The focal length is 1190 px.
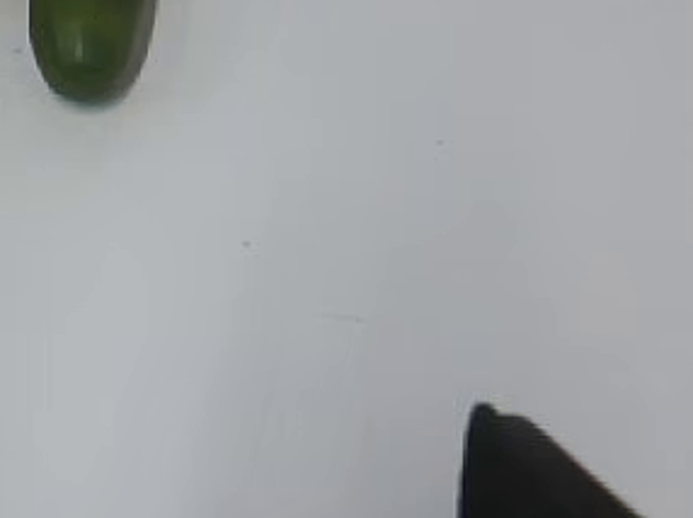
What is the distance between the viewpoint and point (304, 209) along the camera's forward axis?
416 millimetres

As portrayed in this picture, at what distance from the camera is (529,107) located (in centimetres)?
45.4

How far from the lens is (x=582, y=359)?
394 mm

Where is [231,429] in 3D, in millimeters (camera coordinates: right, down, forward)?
(-35, 53, 365)

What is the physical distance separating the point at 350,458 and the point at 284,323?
0.168ft

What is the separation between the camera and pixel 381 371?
38.3 centimetres

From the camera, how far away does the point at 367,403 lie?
376 mm

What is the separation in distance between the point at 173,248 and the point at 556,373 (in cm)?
13.2

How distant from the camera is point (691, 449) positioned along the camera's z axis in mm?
381

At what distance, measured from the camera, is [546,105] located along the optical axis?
45.6cm

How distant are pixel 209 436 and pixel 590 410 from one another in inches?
4.72

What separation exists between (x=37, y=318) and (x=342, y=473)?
0.361ft

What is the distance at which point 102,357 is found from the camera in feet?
1.225

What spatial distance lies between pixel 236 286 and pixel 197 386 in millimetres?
40

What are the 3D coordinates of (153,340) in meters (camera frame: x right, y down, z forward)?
(-0.062, 0.026, 0.379)

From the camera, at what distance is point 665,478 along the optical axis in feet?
1.228

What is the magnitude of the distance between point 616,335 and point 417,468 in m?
0.085

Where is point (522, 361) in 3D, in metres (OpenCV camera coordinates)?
(0.056, 0.033, 0.391)
